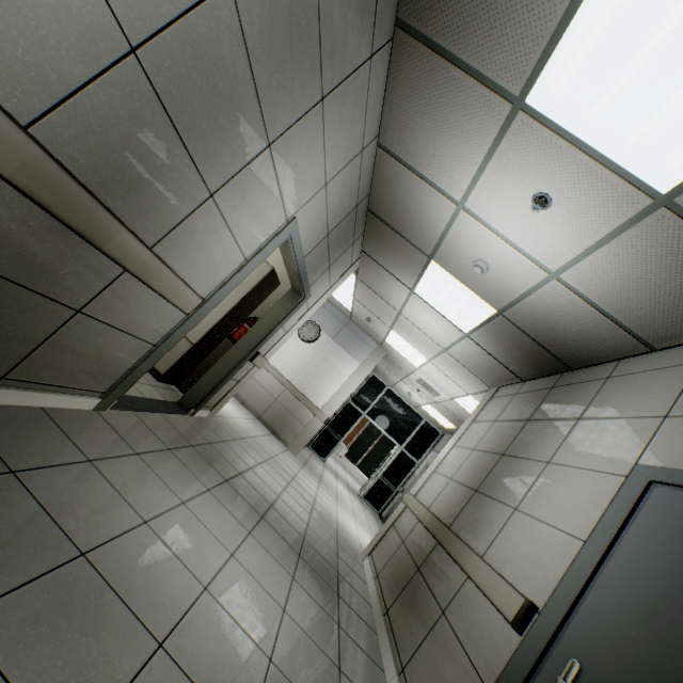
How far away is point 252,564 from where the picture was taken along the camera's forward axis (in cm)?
247

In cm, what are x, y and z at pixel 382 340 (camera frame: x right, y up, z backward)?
(97, 1, -809)

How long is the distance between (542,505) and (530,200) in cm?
229

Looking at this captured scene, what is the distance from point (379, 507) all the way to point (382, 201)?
965 cm

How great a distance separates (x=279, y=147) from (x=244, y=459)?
3.74 m

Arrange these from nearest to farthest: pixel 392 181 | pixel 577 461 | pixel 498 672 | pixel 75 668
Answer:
pixel 75 668
pixel 498 672
pixel 577 461
pixel 392 181

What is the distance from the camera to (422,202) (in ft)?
11.1

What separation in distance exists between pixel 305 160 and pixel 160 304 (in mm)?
1477

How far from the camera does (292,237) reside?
3139 millimetres

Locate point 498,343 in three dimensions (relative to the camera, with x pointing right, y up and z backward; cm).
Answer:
(203, -2, -440)

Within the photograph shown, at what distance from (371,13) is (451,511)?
429 cm

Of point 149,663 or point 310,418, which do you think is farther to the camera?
point 310,418

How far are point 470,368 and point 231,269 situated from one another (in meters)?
4.33

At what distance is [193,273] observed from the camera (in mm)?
2412

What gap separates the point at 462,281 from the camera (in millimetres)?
3922

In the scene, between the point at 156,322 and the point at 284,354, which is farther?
the point at 284,354

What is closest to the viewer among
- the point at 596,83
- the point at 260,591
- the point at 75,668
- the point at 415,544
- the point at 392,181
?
the point at 75,668

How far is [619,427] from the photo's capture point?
2.50 meters

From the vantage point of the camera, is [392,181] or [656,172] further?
[392,181]

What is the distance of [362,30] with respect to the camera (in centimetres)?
208

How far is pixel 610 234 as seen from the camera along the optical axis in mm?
2314

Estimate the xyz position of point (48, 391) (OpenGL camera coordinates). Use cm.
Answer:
(-179, -30, -209)

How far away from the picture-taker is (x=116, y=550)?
5.35 ft
